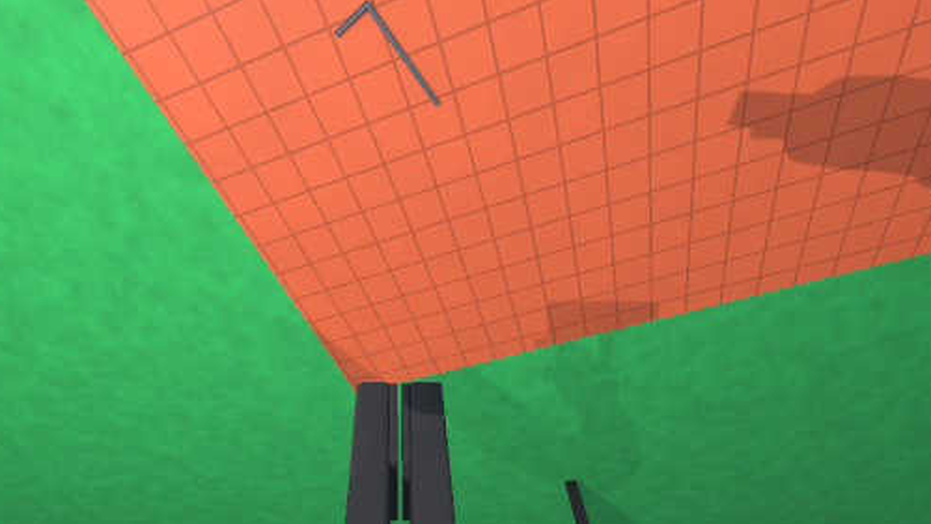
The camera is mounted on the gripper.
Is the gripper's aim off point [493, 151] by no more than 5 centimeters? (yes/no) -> No
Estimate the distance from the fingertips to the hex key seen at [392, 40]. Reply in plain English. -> The hex key seen at [392, 40] is 28.5 centimeters away.
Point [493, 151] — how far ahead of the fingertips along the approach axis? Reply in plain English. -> 29.2 centimeters along the approach axis.
